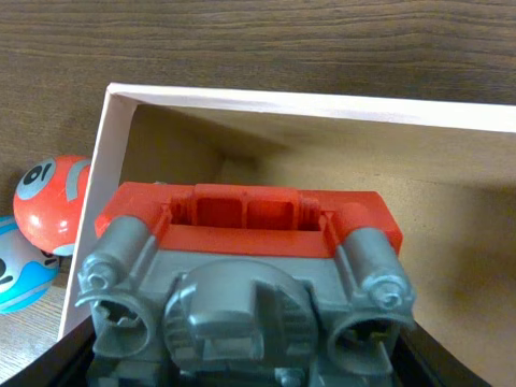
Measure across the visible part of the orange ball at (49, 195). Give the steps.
True size: about 5.3 cm
Endpoints: (39, 247), (57, 157)
Size in the image = sqrt((57 - 39)^2 + (247 - 157)^2) = 92 px
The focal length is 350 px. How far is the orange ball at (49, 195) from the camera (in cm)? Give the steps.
Depth = focal length * true size / size in the image = 350 * 5.3 / 92 = 20.2 cm
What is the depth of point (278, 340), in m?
0.065
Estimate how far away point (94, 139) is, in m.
0.248
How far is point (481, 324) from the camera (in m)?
0.157
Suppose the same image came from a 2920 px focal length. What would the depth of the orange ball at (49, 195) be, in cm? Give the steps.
Depth = focal length * true size / size in the image = 2920 * 5.3 / 92 = 168.2 cm
